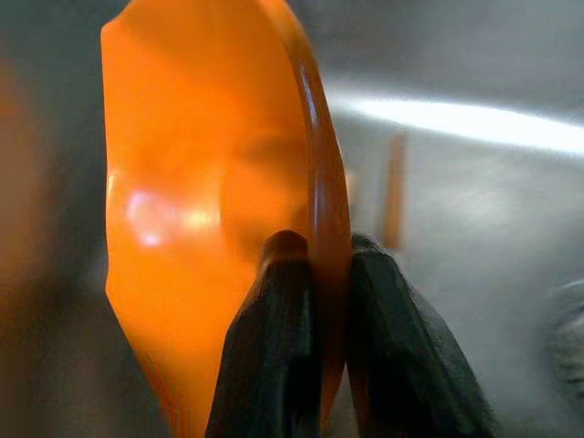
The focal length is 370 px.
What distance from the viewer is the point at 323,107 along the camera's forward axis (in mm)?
71

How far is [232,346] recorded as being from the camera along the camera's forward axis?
0.201ft

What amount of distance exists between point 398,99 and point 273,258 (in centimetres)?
26.5

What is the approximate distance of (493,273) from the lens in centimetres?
25.2

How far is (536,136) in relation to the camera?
275 millimetres

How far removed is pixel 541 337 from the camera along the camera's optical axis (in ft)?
0.758

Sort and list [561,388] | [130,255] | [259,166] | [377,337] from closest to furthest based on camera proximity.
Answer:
[377,337], [259,166], [130,255], [561,388]

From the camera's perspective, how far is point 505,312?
24.0 centimetres

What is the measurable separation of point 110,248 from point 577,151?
31.5cm

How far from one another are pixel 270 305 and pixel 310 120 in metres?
0.035

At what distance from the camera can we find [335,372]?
71mm

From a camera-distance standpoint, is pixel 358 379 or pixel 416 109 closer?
pixel 358 379

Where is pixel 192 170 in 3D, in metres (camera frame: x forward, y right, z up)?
(0.163, -0.045, 0.020)

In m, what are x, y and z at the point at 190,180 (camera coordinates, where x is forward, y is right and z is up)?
(0.164, -0.046, 0.015)

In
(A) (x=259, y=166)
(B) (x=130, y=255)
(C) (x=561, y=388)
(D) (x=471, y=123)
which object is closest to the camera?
(A) (x=259, y=166)

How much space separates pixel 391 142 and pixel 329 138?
250mm

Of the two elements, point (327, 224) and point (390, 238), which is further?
point (390, 238)

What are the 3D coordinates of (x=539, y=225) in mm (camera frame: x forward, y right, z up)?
(261, 177, -8)

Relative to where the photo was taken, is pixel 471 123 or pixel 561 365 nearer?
pixel 561 365

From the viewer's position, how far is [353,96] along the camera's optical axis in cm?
30.9

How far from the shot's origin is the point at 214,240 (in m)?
0.160

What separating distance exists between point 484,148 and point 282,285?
27.5cm

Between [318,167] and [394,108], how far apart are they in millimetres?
261
